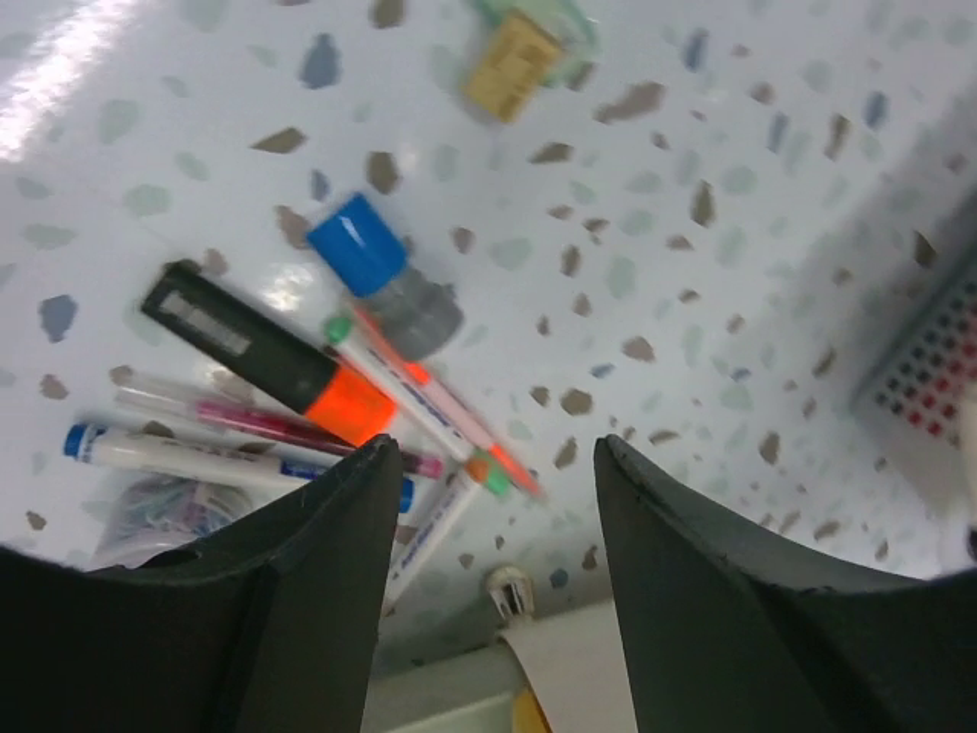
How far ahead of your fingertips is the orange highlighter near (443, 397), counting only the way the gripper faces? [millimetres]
86
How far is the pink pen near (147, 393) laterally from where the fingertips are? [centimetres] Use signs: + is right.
-14
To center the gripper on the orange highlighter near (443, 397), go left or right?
left
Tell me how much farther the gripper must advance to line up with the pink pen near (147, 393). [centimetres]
7
